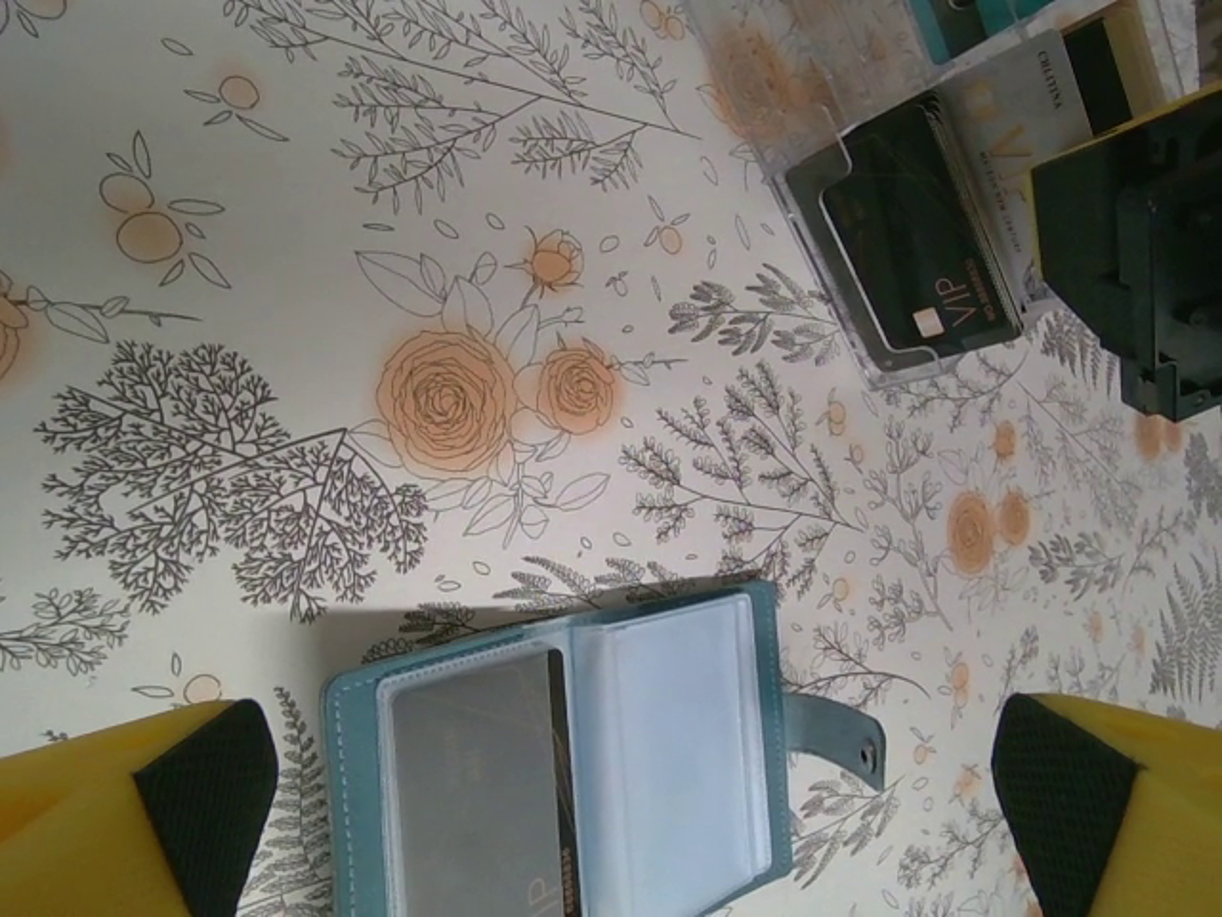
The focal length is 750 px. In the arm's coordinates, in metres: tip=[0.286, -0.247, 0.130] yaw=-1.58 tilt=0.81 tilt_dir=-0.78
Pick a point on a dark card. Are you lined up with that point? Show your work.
Dark card: at (482, 734)
Where the gripper would land if lowered straight down: (357, 634)
Offset right in the image ≈ 0.025 m
Offset up in the image ≈ -0.024 m
Image right, in the arm's axes = (cos(yaw), sin(yaw)) = (cos(-1.58), sin(-1.58)) = (-0.009, -1.000)
Image up, in the arm's axes = (-sin(yaw), cos(yaw)) = (1.000, -0.009)
Move = offset right × image right + offset up × image up = 0.025 × (-0.009, -1.000) + (-0.024) × (1.000, -0.009) = (-0.024, -0.025) m
Target = tip + move = (0.286, -0.247) + (-0.024, -0.025) = (0.262, -0.272) m
Distance to move = √((-0.024)² + (-0.025)²) = 0.035 m
Lined up (within 0.02 m)? 0.035 ≥ 0.02, so no
